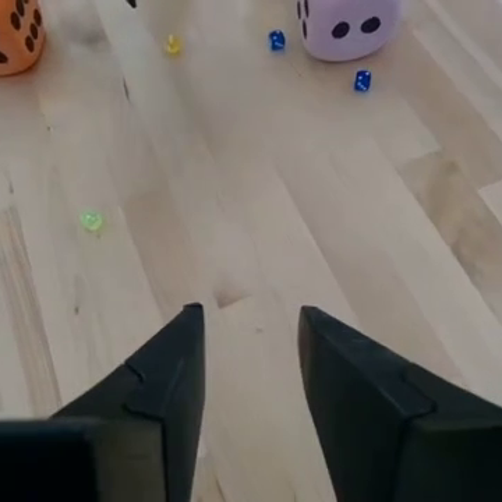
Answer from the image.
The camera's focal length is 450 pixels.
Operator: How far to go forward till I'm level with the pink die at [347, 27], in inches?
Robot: Still 13.9in.
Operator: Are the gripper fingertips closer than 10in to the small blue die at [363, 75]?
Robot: no
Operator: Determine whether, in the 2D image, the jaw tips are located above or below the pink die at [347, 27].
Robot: In the 2D image, the jaw tips are below the pink die at [347, 27].
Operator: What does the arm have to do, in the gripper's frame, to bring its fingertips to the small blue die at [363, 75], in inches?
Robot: The gripper should go 5.1in to the right, 2.3in up and 14.0in forward.
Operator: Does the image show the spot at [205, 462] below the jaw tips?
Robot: Yes.
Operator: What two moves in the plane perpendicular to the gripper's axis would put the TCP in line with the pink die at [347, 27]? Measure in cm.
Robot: To center the pink die at [347, 27] on the tool axis, the gripper moves 11.0cm to the right and 10.0cm up.
